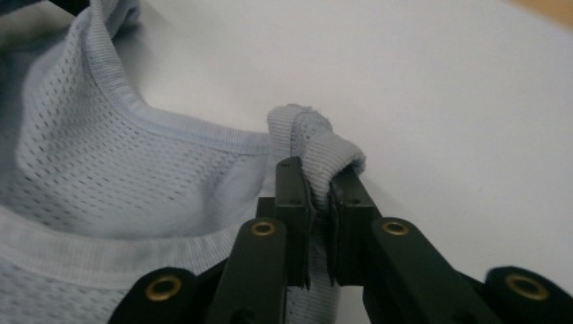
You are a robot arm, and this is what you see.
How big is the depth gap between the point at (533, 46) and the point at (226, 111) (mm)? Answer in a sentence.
The point at (533, 46) sits deeper in the scene than the point at (226, 111), by 30 millimetres.

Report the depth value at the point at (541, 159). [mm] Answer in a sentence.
The camera sees the point at (541, 159) at a depth of 139 millimetres.

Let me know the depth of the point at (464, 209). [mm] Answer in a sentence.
The point at (464, 209) appears at a camera distance of 126 millimetres.

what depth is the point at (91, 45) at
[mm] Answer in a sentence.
The point at (91, 45) is at a depth of 133 millimetres.

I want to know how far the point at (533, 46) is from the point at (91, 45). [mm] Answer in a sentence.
The vector from the point at (533, 46) to the point at (91, 45) has a length of 243 millimetres.

